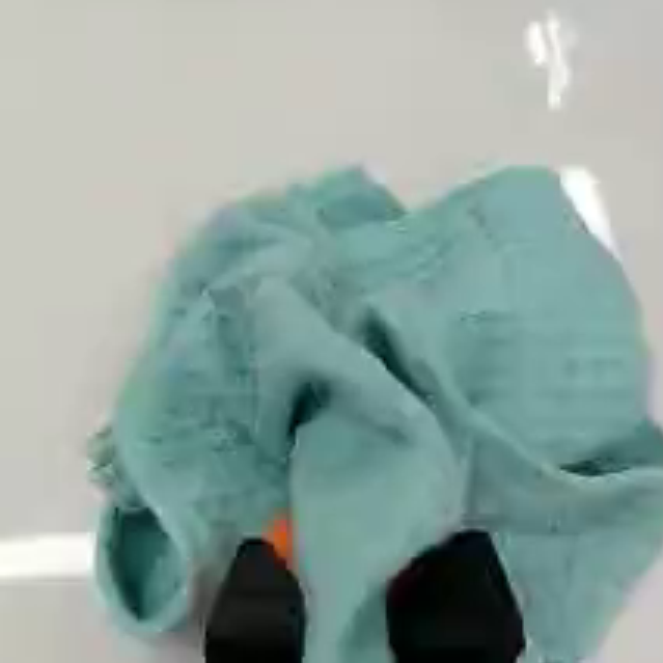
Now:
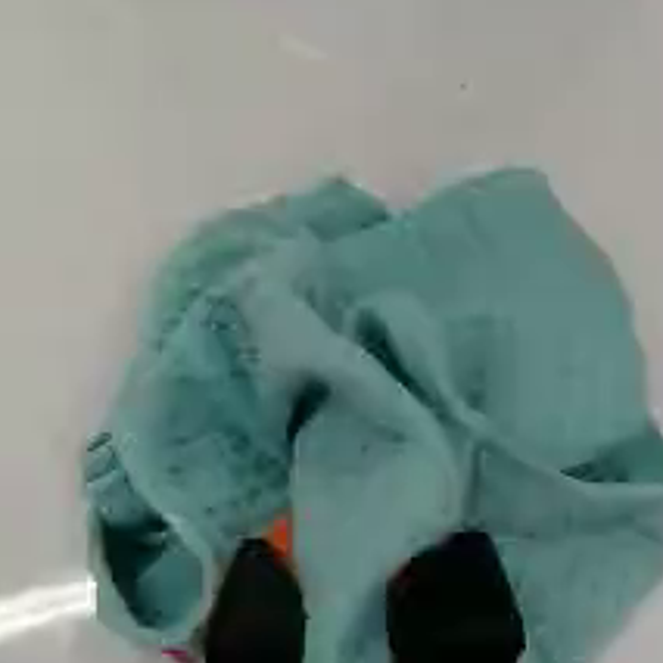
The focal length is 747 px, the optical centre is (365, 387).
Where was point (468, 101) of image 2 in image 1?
out of view
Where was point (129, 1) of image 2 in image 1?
out of view
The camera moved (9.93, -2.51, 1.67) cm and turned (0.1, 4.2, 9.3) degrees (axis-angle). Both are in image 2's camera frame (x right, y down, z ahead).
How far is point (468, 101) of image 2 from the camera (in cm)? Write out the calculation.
Match in image 1: out of view, so can't triangulate
Depth by eye ≈ 28.2 cm
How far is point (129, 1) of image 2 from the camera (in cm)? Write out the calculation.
Match in image 1: out of view, so can't triangulate
Depth by eye ≈ 29.4 cm
